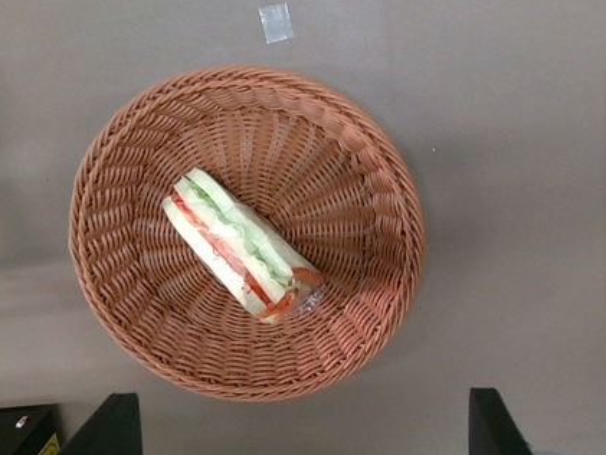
keeping the gripper still, which horizontal direction in the frame should the sandwich go to line up with it? right
Should the gripper go down or up in the frame to widen its gap from the small tape scrap? down
Does a leftward translation of the gripper move it toward the small tape scrap? yes
The sandwich stays put; if you carried the round reddish-brown basket near <353, 330> there, would you move it right or left across the image? left
Answer up or down. In the frame, which way is the sandwich from the round reddish-brown basket near <353, 330>? up
